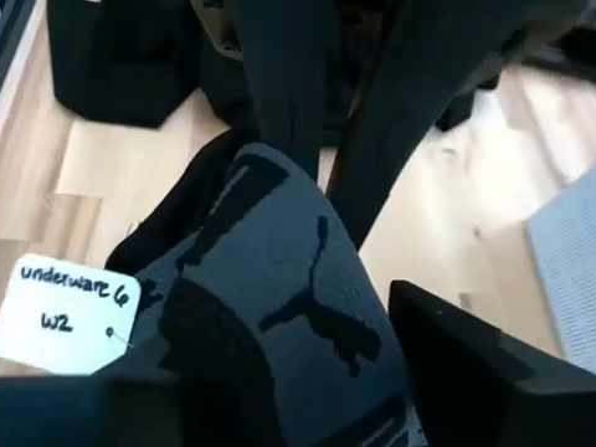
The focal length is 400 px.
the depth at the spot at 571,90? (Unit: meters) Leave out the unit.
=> 0.557
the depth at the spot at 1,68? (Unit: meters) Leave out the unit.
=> 0.301
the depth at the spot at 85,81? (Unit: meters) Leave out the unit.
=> 0.306
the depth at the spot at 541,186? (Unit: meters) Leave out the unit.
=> 0.434
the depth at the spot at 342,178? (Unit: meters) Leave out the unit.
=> 0.084
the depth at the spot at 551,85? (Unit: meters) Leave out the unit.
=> 0.547
